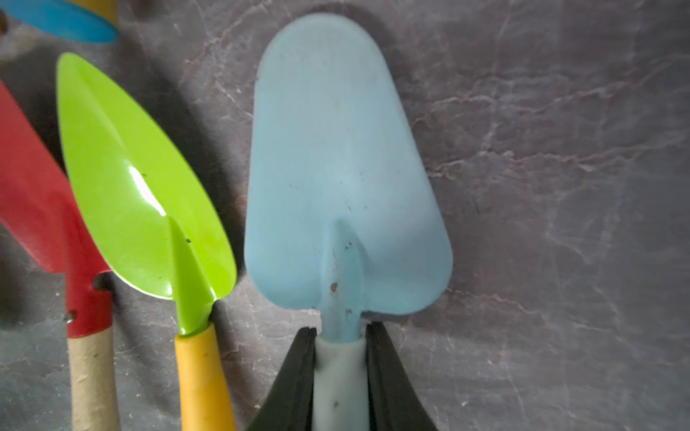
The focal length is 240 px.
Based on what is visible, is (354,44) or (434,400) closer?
(354,44)

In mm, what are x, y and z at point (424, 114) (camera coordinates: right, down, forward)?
(28, -29, 78)

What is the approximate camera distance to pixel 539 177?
0.250 ft

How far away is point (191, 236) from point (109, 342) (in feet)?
0.275

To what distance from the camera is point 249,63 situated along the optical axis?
0.284 ft

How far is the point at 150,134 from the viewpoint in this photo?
3.47 inches

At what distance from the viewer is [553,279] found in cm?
8.4

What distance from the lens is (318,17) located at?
0.073 metres

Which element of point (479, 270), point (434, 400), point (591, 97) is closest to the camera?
point (591, 97)

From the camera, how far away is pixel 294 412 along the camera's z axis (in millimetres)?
63

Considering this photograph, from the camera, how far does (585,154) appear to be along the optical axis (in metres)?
0.072

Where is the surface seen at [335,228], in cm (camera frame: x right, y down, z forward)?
(-0.2, 0.6, 8.7)

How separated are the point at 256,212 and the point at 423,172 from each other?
0.062 metres

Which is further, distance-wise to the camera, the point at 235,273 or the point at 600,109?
the point at 235,273

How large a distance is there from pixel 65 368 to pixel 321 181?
0.238 m

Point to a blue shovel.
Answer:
[348, 168]

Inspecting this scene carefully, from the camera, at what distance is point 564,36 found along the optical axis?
0.217 feet

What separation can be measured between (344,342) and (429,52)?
90 millimetres
